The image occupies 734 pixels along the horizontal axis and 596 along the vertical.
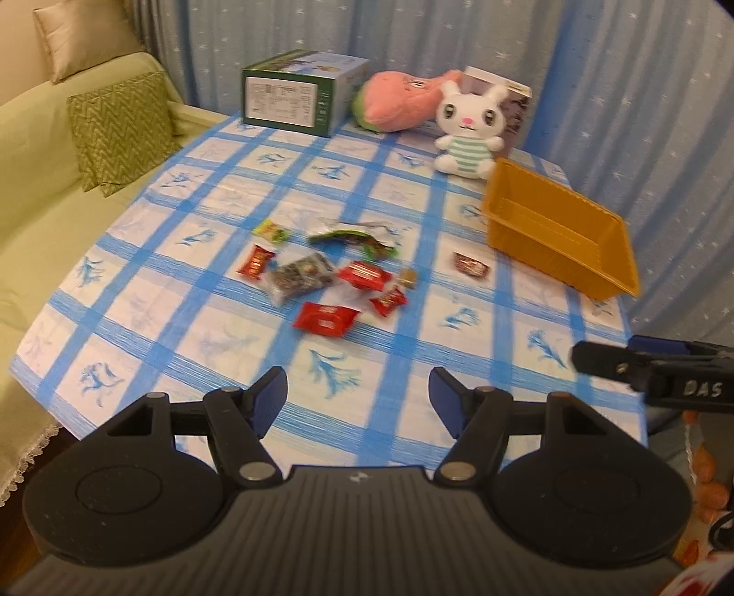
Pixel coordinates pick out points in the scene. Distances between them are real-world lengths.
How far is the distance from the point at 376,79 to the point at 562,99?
0.476 metres

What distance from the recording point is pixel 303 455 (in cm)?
27.7

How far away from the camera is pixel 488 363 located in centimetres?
36.1

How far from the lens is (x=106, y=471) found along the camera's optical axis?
49 mm

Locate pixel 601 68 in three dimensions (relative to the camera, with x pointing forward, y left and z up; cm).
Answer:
(53.1, -58.0, 53.2)

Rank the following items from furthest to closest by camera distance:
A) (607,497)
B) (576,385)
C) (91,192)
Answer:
(91,192) → (576,385) → (607,497)

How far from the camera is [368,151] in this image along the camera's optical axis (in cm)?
61.9

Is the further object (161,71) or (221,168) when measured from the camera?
(161,71)

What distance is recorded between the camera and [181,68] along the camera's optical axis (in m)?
1.087

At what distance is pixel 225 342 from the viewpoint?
33.8 cm

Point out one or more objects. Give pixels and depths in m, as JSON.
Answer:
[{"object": "red packet", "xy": [325, 318], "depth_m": 0.343}, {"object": "small red candy", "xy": [389, 300], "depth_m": 0.379}]

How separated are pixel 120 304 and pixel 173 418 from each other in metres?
0.353

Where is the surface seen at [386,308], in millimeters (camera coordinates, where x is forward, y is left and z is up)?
(377, -31, -19)

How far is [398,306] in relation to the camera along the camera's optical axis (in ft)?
1.301

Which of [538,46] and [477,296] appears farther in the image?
[538,46]

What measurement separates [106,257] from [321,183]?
349 millimetres

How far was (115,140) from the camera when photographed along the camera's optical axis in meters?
0.901

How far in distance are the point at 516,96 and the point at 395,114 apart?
0.797 feet
